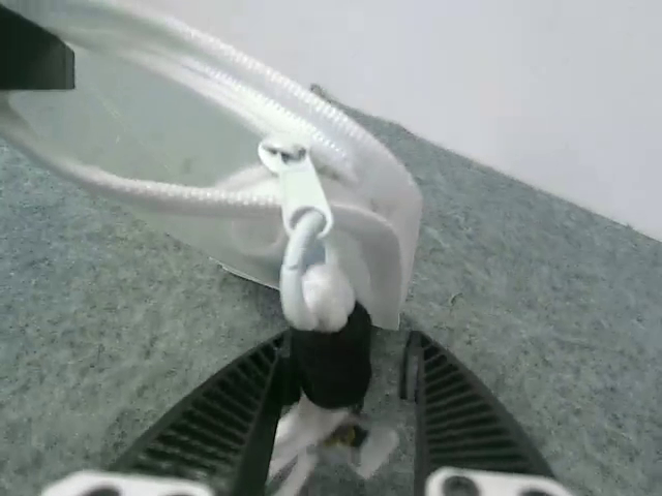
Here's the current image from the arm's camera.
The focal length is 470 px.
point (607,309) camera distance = 11.7 inches
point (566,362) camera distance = 10.5 inches
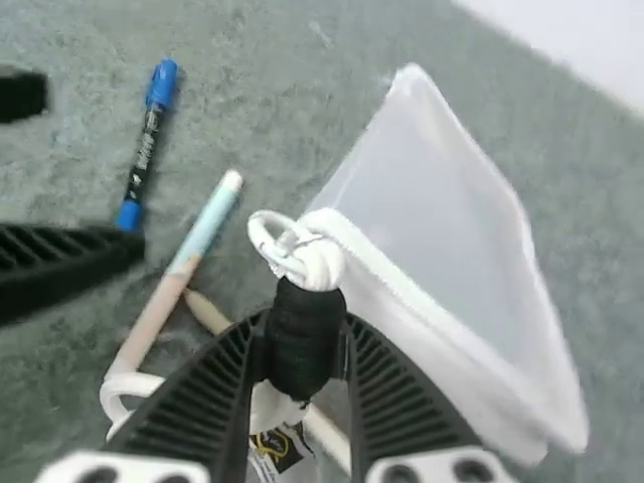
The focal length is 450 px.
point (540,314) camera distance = 11.7 inches
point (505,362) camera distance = 10.9 inches
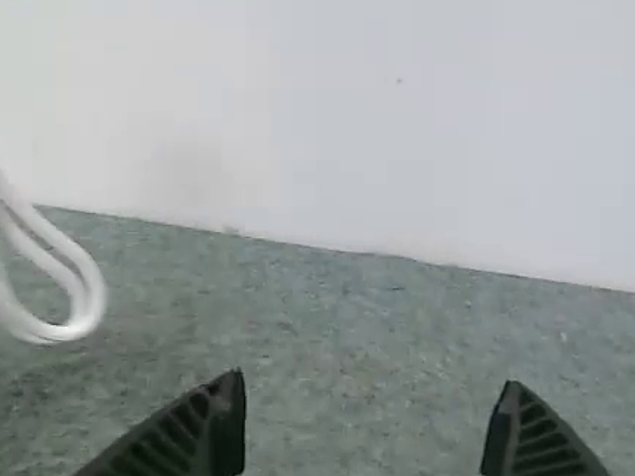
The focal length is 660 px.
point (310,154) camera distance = 17.2 inches
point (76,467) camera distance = 11.3 inches
